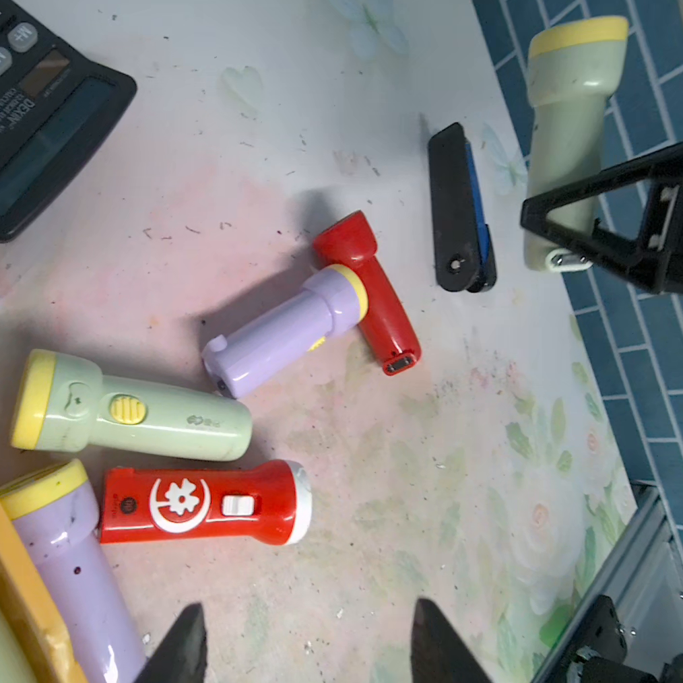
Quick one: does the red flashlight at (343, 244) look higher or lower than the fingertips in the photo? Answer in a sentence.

In the photo, the red flashlight at (343, 244) appears higher than the fingertips.

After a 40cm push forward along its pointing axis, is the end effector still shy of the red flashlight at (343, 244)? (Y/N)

N.

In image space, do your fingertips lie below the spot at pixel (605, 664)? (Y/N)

N.

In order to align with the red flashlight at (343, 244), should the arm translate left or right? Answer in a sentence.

To grasp the red flashlight at (343, 244), the jaws have to slide right.

